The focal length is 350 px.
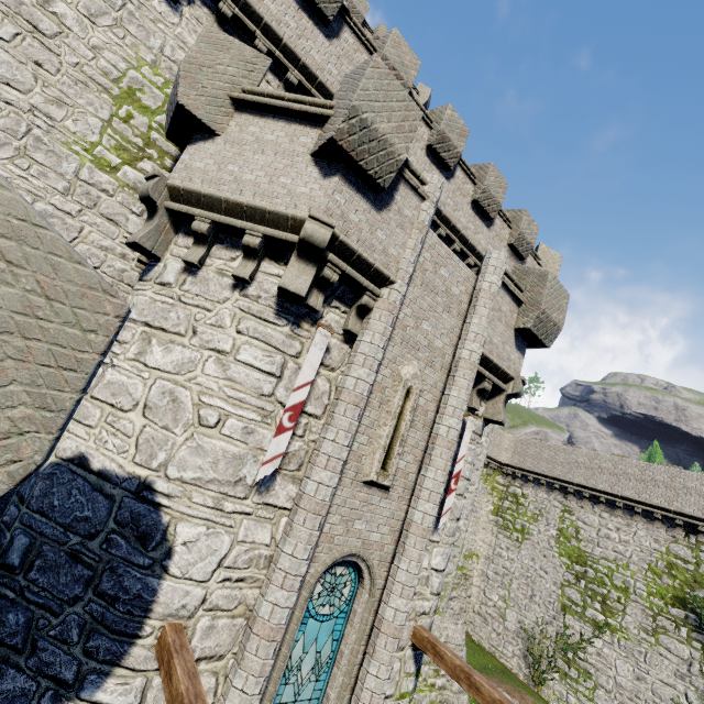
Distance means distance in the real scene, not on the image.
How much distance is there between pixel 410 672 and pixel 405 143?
1148cm

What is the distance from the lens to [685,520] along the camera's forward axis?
21.1 m

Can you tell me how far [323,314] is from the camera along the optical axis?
6.73 m

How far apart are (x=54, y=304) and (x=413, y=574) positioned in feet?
25.6

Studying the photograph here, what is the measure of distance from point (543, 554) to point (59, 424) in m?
32.0

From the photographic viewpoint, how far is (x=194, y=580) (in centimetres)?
539

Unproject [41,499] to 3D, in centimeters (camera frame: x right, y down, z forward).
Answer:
(-493, 235, 559)

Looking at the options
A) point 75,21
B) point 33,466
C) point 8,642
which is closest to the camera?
point 33,466

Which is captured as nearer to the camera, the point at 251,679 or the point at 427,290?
the point at 251,679

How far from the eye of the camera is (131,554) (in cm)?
522

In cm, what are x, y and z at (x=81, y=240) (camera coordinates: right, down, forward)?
(-555, -230, 724)

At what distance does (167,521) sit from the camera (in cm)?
533

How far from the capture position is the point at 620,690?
2038 cm

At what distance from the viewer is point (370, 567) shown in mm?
7277

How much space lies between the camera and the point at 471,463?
9.55m

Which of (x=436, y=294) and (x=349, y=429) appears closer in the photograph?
(x=349, y=429)

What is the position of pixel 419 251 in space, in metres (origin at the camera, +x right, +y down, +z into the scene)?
(1.43, -2.13, 7.43)

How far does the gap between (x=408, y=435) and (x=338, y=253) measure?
431 cm

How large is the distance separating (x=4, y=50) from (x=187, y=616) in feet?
34.4

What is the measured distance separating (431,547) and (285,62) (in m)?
13.2

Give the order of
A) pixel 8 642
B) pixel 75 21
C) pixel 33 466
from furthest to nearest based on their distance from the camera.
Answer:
pixel 75 21
pixel 8 642
pixel 33 466

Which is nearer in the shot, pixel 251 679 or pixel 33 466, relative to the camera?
pixel 33 466

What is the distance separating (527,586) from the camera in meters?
25.8
